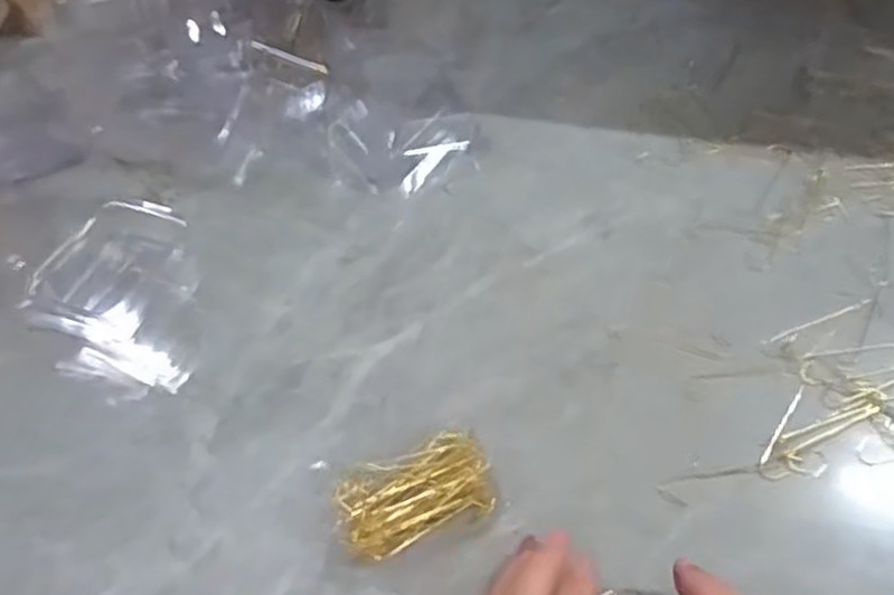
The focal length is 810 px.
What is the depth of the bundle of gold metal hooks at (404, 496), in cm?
38.0
